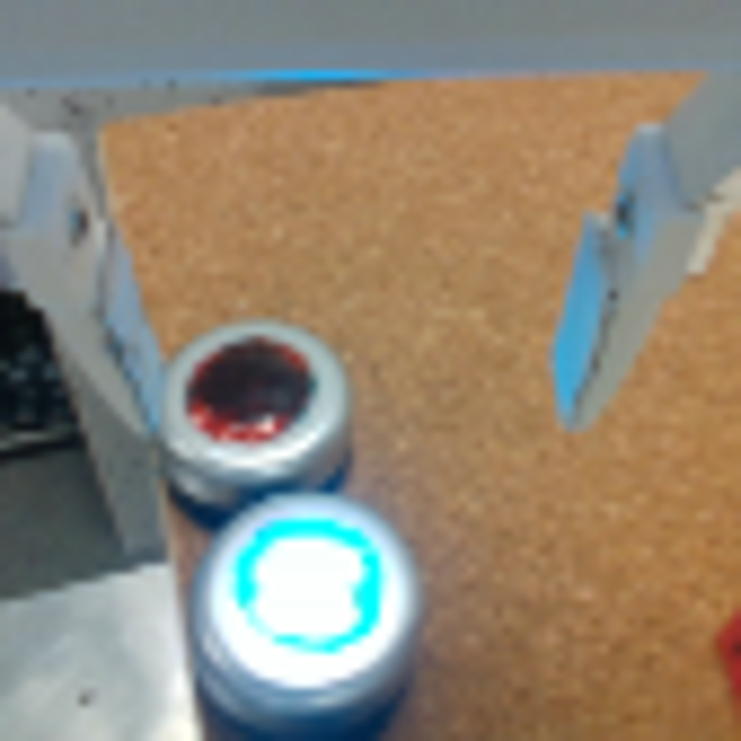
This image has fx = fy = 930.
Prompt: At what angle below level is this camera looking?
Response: 52 deg

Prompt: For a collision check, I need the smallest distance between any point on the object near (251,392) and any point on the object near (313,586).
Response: 3.3 centimetres

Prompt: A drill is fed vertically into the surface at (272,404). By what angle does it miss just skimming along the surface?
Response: 82 deg

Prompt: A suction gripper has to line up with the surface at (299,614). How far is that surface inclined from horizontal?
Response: 4 deg

